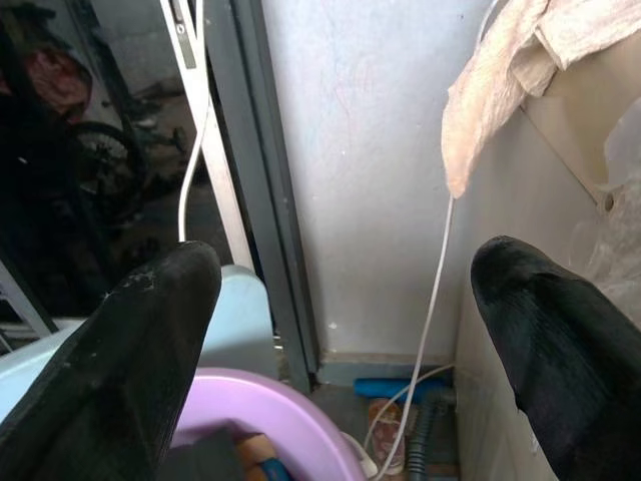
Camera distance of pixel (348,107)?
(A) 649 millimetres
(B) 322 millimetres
A
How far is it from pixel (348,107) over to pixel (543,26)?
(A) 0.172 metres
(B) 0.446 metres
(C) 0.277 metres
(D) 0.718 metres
B
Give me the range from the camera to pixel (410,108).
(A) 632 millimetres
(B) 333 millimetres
A
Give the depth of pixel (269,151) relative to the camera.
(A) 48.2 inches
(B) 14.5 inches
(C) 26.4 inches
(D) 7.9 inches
C
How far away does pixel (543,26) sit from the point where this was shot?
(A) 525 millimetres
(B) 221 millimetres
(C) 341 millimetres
B
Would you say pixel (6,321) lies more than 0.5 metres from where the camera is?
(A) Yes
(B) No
A
